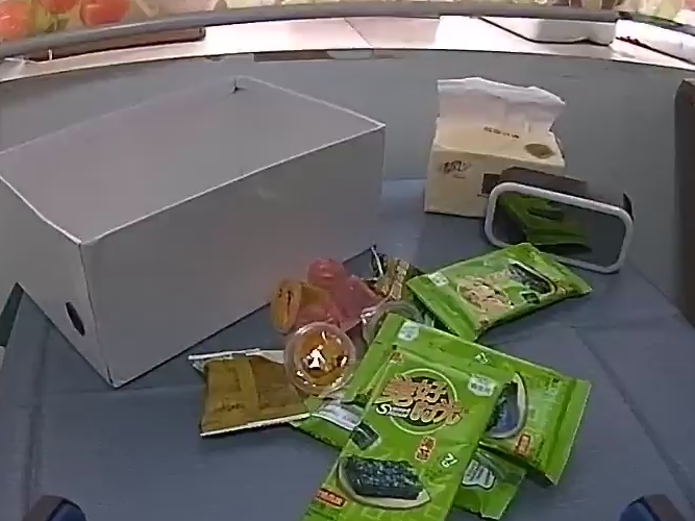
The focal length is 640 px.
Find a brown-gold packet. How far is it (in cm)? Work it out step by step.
Location: (250, 393)
Endpoints: (201, 396), (292, 385)
Apparent span = √((292 - 201)² + (396 - 385)²) = 92 px
Real span ≈ 6.1 cm
Distance = focal length × real span / apparent span = 640 × 6.1 / 92 = 42.4 cm
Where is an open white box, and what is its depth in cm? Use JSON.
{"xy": [203, 231], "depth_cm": 43.1}
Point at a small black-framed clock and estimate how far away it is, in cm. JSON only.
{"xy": [563, 216], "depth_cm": 56.2}
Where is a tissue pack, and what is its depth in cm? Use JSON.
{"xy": [495, 158], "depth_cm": 60.4}
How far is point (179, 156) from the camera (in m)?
0.62
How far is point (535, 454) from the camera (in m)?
0.37
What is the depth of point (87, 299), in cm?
38.7
